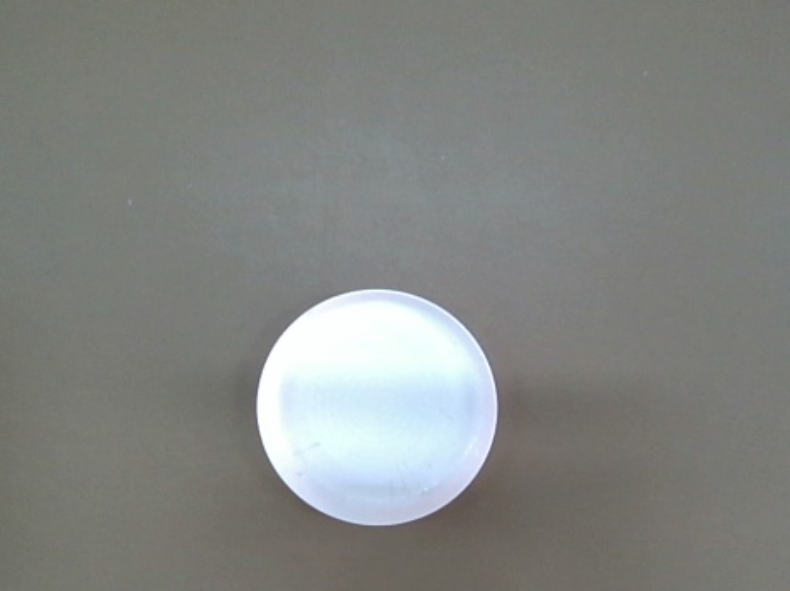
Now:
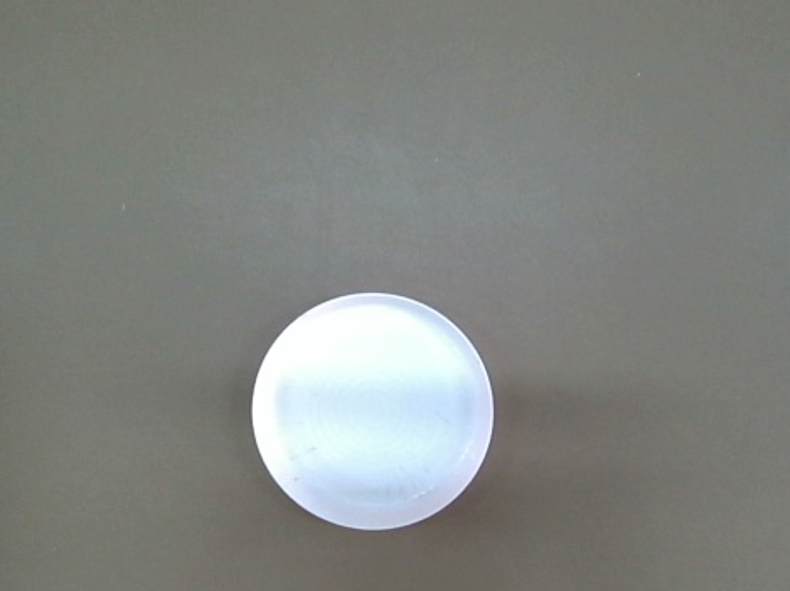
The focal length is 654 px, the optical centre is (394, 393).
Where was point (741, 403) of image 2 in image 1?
[744, 402]
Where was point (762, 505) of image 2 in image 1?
[763, 504]
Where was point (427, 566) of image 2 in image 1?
[429, 562]
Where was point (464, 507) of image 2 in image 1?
[466, 504]
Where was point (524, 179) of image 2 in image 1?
[530, 177]
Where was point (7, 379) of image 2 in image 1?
[12, 373]
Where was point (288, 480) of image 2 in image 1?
[292, 476]
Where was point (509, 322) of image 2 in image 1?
[513, 320]
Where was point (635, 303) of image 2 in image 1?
[639, 302]
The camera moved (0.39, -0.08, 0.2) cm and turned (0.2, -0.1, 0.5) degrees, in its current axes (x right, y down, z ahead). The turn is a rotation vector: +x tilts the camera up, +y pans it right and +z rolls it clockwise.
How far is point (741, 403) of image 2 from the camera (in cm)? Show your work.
In image 1: (744, 402)
Lens distortion: small
With the camera's turn undone = (744, 402) rotated by (-0.2, 0.1, -0.5) degrees = (746, 401)
Shift in x = 746 − 741 = 5 px, too small to triangulate
Estimated depth ≈ 51.7 cm
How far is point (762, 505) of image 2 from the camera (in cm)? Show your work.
In image 1: (763, 504)
Lens distortion: small
With the camera's turn undone = (763, 504) rotated by (-0.2, 0.1, -0.5) degrees = (766, 503)
Shift in x = 766 − 762 = 4 px, too small to triangulate
Estimated depth ≈ 53.0 cm
